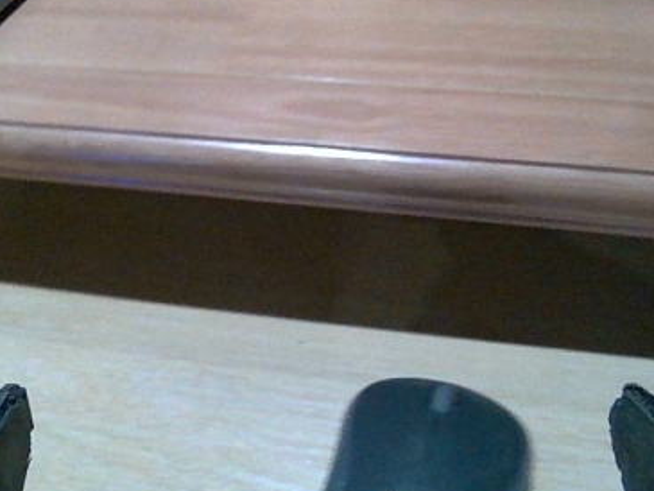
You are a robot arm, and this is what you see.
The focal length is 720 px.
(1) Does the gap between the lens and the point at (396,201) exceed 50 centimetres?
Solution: nope
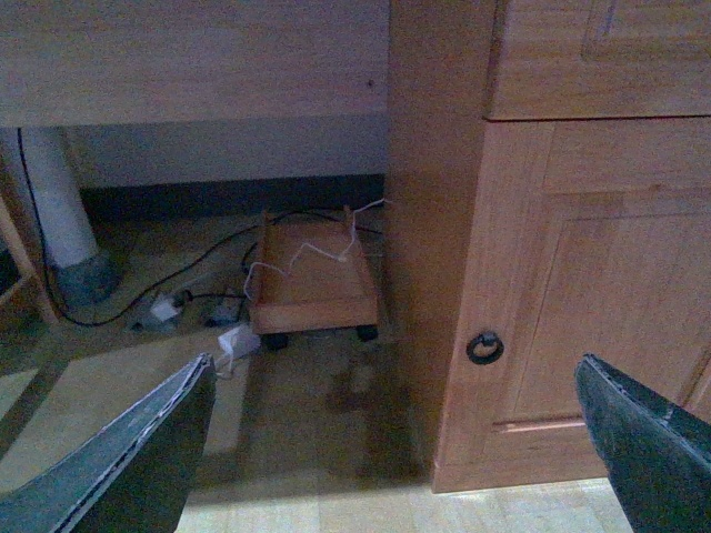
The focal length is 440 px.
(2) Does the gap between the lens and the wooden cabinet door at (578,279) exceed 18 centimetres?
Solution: yep
